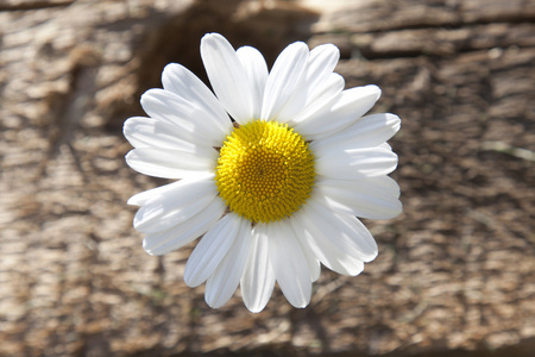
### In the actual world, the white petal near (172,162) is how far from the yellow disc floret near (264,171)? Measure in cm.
1.7 cm

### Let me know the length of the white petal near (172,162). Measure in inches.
0.6 in

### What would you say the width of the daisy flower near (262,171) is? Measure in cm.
5.1 cm

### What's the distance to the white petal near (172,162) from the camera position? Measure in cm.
15.5 cm

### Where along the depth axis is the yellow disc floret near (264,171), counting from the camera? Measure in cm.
15.2 cm

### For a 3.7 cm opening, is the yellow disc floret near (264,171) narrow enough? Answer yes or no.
Yes

